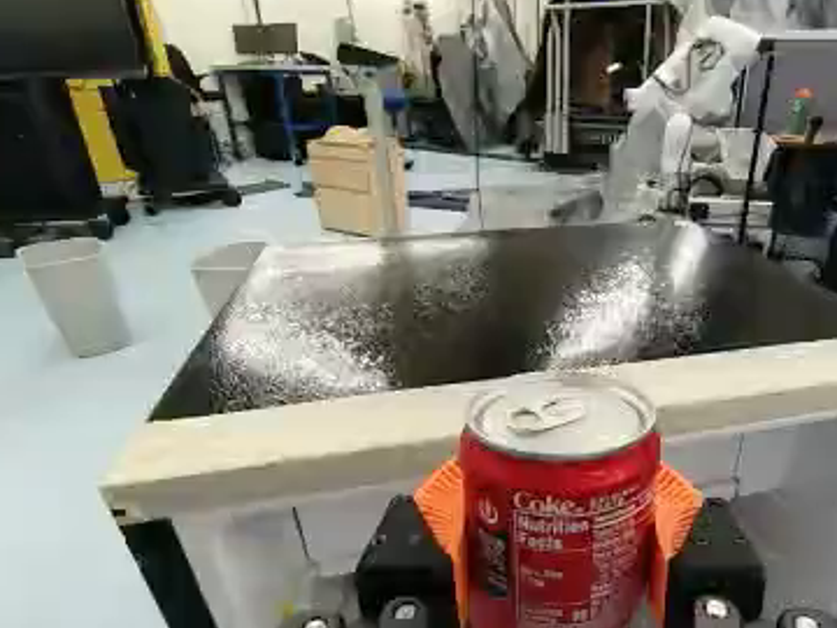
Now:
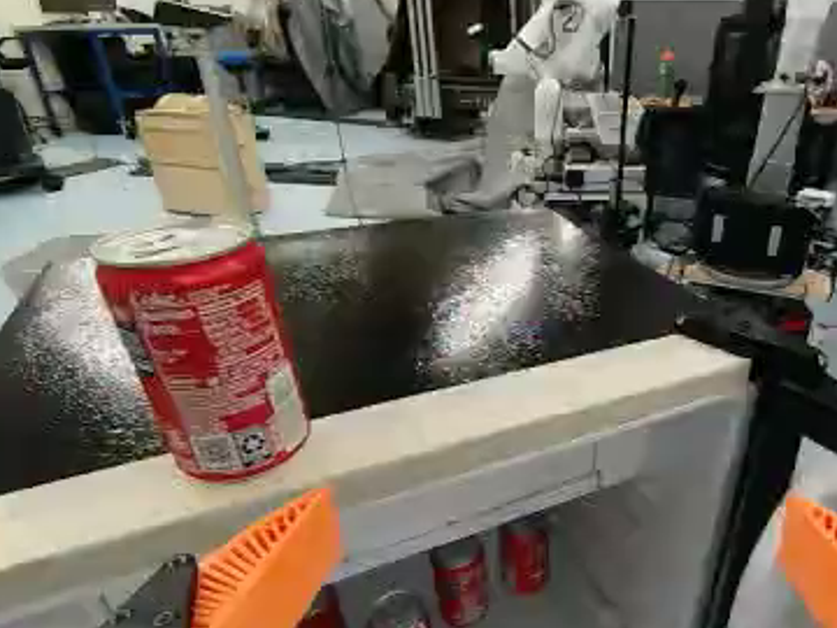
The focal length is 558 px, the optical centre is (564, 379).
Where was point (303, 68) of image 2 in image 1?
[447, 107]
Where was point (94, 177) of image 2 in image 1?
[265, 196]
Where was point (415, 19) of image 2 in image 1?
[552, 63]
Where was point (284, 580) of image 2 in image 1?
moved
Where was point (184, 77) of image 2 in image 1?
[350, 113]
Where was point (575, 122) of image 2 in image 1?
[702, 156]
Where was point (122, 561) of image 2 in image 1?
[340, 475]
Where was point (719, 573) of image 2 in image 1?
out of view
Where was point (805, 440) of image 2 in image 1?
out of view
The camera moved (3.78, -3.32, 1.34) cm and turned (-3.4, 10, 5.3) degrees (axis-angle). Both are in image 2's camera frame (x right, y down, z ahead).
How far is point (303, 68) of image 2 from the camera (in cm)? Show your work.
Same point in image 1: (447, 107)
Lens distortion: small
Without the rotation = (447, 107) rotated by (3.4, -10, -5.3) degrees = (305, 65)
Shift in y = 65 - 68 = -3 px, too small to triangulate
Depth ≈ 657.7 cm
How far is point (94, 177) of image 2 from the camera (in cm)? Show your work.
Same point in image 1: (265, 196)
Lens distortion: small
Without the rotation = (265, 196) rotated by (3.4, -10, -5.3) degrees = (96, 171)
Shift in y = 171 - 177 = -6 px, too small to triangulate
Depth ≈ 418.8 cm
